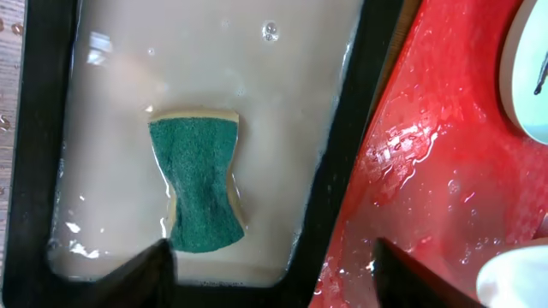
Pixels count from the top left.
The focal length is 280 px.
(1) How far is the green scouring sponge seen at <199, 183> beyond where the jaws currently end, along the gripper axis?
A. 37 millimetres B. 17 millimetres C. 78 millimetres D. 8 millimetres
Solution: C
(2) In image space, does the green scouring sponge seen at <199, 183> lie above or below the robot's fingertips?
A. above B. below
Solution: A
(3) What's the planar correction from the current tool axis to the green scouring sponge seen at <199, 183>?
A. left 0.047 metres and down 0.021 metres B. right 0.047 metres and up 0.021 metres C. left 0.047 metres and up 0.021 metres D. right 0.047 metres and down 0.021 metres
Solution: A
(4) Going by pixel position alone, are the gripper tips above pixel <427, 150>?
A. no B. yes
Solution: A
